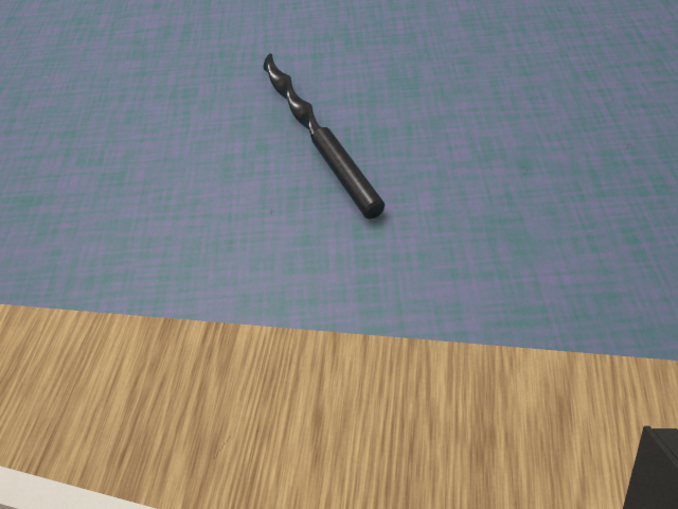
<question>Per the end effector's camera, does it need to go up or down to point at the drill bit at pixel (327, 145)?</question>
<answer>up</answer>
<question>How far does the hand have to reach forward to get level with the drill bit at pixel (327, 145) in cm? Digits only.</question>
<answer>16.7</answer>
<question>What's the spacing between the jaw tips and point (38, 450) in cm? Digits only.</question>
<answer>12.5</answer>
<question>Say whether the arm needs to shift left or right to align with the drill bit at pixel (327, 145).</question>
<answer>right</answer>
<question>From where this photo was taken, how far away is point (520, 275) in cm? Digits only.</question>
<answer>19.6</answer>
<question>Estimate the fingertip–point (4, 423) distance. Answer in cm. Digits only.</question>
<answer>13.7</answer>
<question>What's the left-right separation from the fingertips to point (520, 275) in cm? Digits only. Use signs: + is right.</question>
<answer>+7.7</answer>
